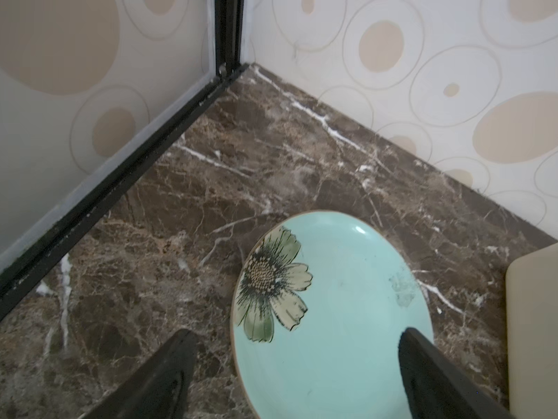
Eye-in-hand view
**Question:** How far ahead of your fingertips is the teal plate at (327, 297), counting only the way the gripper faces? Use centimeters. Leave out the unit.
**Answer:** 11.5

**Question:** Need to know: does aligning with the teal plate require a leftward move of the jaws? Yes or no?
**Answer:** No.

